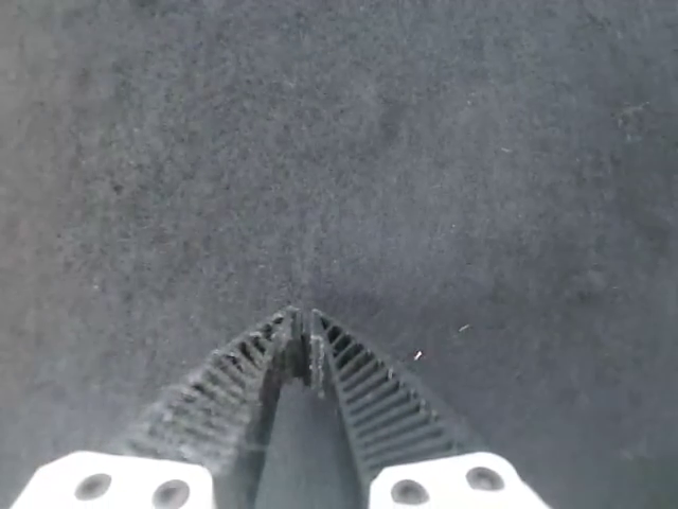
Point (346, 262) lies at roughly 0.137 meters from the camera.
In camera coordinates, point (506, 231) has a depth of 0.139 meters.
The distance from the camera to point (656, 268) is 0.138 meters.
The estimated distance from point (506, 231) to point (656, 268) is 0.044 meters.
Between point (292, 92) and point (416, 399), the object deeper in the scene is point (292, 92).
